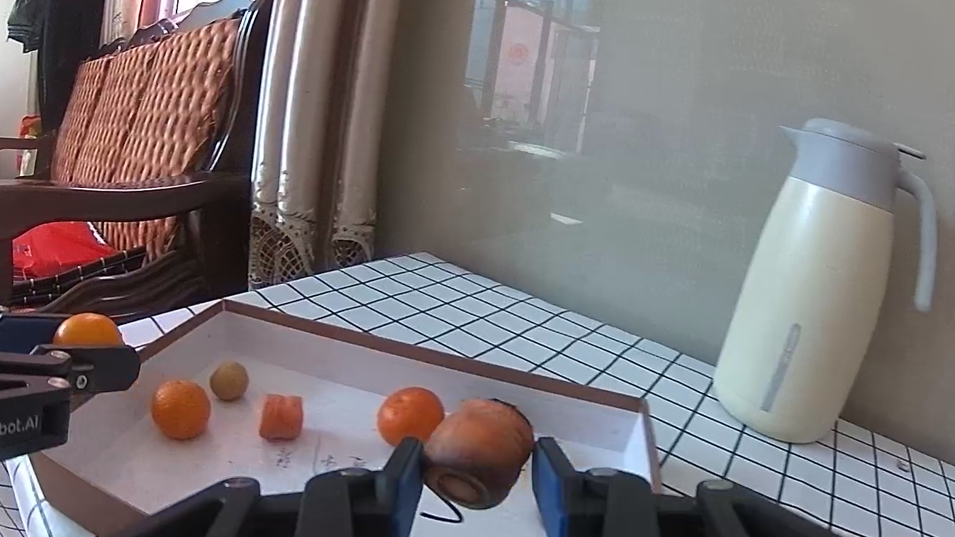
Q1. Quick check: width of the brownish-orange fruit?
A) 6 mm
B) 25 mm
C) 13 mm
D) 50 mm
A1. B

